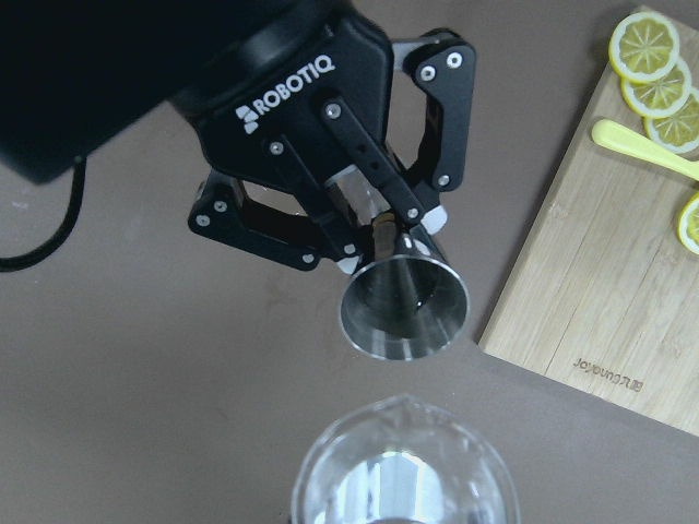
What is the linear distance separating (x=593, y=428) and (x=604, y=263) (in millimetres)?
168

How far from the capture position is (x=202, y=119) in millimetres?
197

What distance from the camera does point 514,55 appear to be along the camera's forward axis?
44.2 centimetres

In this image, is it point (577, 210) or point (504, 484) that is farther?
point (504, 484)

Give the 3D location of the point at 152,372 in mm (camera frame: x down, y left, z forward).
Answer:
(106, 188, 477)

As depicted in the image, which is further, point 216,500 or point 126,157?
point 216,500

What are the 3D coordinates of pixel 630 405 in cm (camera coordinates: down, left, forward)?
(13.7, -26.4, 47.6)

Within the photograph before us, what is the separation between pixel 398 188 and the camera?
22.4 cm

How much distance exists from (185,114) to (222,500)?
42.6cm

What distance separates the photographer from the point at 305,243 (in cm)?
24.3

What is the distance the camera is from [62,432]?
0.484m

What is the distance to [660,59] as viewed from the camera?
16.50 inches

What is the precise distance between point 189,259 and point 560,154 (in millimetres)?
350

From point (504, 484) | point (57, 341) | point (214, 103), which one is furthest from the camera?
point (504, 484)

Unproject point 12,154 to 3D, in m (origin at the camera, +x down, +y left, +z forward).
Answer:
(-0.027, 0.086, 0.128)

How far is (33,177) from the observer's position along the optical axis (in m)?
0.134

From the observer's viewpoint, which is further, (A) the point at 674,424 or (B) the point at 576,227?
(A) the point at 674,424

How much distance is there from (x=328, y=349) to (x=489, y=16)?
1.085ft

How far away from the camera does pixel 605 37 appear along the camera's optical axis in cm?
44.1

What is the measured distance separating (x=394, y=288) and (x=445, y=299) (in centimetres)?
2.2

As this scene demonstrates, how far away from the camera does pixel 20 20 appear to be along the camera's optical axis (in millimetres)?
108

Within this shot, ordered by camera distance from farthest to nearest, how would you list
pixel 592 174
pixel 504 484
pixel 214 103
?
1. pixel 504 484
2. pixel 592 174
3. pixel 214 103

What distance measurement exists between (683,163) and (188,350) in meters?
0.473
